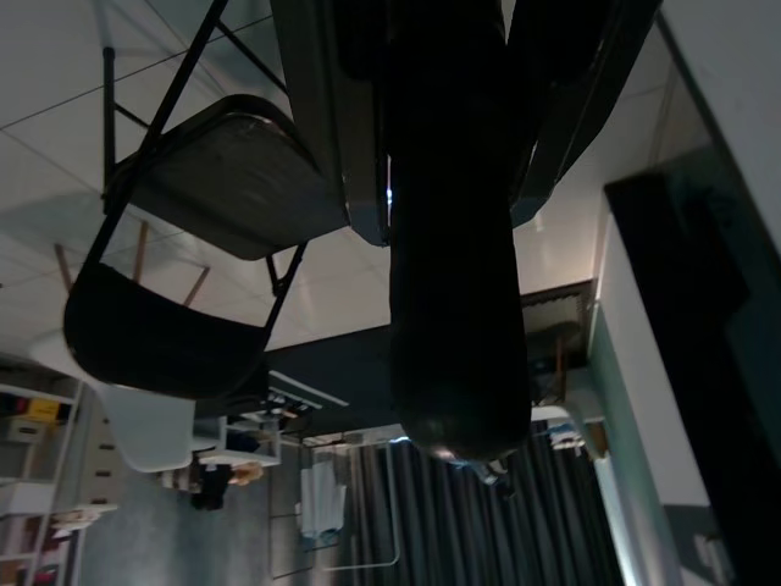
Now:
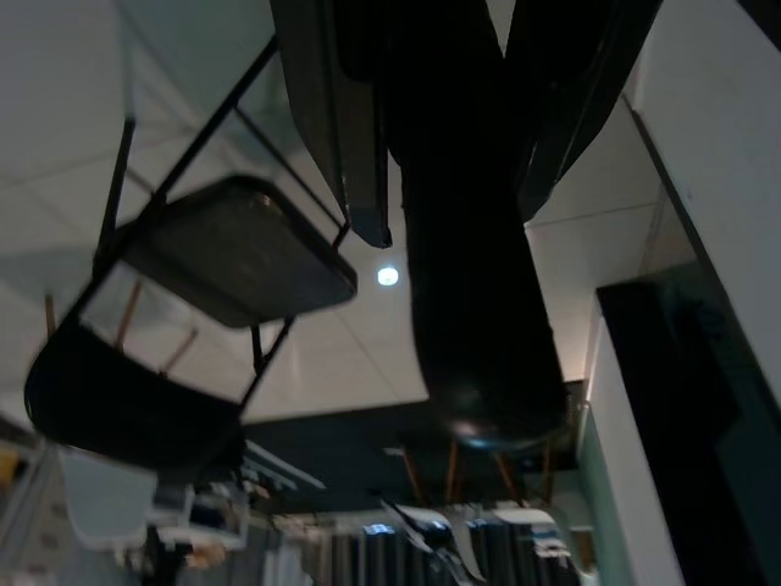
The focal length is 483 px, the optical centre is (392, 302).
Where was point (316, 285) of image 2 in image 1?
[325, 205]
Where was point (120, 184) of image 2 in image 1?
[112, 120]
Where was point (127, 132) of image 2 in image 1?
[108, 63]
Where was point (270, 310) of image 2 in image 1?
[281, 238]
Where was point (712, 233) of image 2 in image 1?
[727, 110]
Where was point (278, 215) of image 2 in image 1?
[280, 135]
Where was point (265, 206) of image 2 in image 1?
[266, 126]
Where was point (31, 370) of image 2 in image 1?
[64, 313]
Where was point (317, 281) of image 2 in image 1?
[326, 201]
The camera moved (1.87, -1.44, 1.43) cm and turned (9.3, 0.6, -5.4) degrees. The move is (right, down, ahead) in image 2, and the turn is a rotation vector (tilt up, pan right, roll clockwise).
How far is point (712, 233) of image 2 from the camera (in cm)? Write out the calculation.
Same point in image 1: (727, 110)
Lens distortion: small
Corrected for the turn = (727, 110) rotated by (-9.3, -0.6, 5.4) degrees = (717, 227)
Shift in y = 227 - 233 = -6 px, too small to triangulate
Estimated depth ~ 72.2 cm
